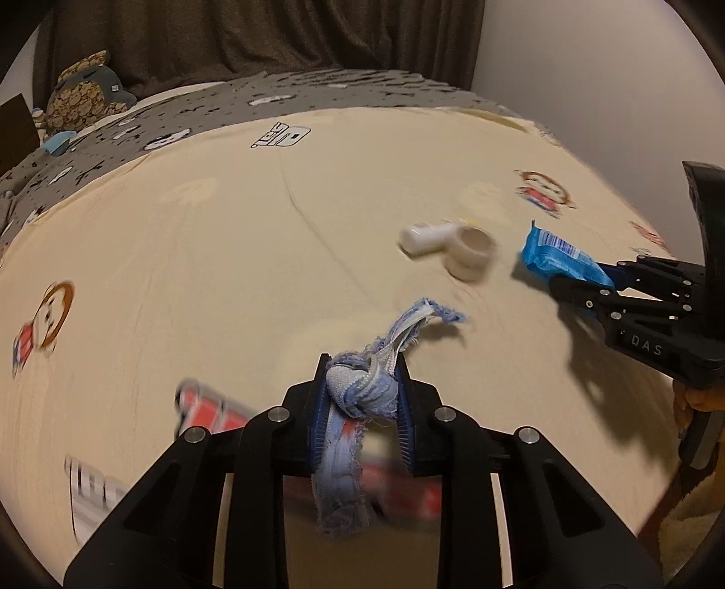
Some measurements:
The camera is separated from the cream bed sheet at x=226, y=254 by 178 millimeters.
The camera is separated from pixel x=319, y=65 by 1007 millimeters.
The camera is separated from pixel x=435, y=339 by 150 millimeters.
